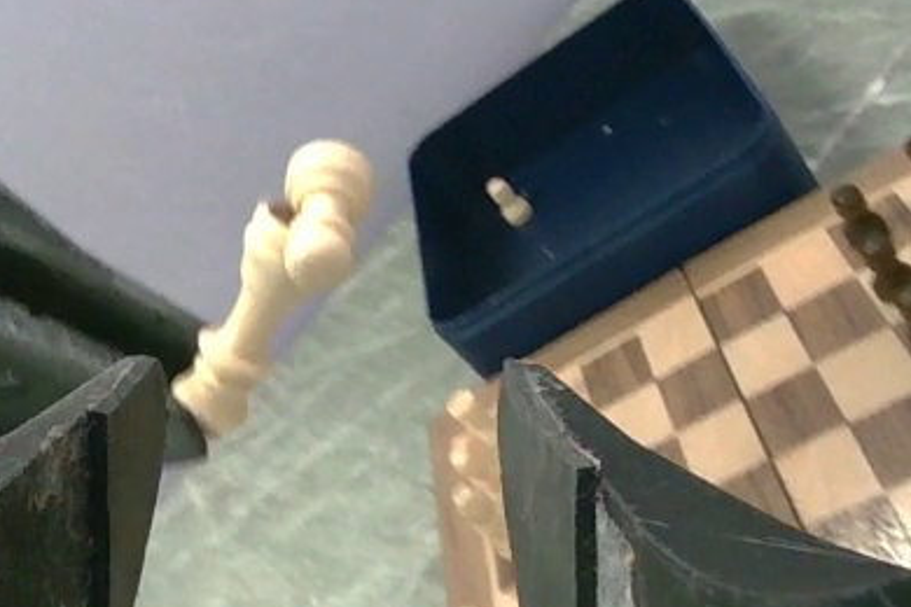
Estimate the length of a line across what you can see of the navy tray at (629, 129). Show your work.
Real span ~ 20.3 cm
Edges: (423, 265), (746, 77)
Span in pixels = sqrt((746 - 423)**2 + (265 - 77)**2) = 374 px
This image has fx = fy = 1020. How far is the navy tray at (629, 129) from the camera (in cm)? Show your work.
Depth = focal length * real span / span in pixels = 1020 * 20.3 / 374 = 55.4 cm
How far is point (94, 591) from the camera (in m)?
0.113
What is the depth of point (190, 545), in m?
0.613
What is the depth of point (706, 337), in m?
0.417
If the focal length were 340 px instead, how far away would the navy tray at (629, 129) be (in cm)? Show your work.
Depth = focal length * real span / span in pixels = 340 * 20.3 / 374 = 18.5 cm
